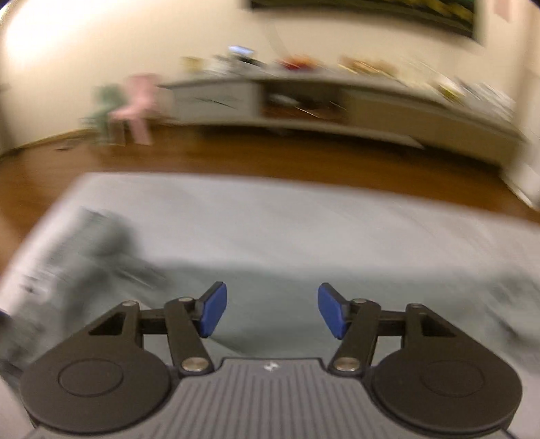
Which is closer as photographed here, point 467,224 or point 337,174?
point 467,224

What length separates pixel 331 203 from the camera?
0.448 m

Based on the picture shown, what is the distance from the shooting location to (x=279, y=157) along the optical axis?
1480mm

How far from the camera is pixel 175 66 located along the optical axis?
164.9 cm

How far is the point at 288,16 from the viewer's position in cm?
123.0

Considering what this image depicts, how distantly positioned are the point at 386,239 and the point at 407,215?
8.2 centimetres

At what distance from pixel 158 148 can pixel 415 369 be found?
198.2cm

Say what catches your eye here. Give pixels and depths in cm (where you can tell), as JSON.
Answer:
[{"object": "grey cloth", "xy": [277, 281], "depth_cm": 33.6}, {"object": "garment", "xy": [99, 244]}]

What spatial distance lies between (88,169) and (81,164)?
23.3cm

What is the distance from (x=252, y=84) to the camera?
130.2 centimetres

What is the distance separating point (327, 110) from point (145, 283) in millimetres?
1429

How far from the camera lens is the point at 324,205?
445 millimetres

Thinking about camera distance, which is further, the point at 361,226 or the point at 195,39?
the point at 195,39

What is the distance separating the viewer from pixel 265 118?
1437mm

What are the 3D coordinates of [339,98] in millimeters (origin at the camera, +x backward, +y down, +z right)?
(-1280, -682, 384)

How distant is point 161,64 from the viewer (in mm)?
1651

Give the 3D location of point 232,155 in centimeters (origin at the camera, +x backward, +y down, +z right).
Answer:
(-154.0, -39.5, -23.2)

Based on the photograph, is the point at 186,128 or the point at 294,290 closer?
the point at 294,290
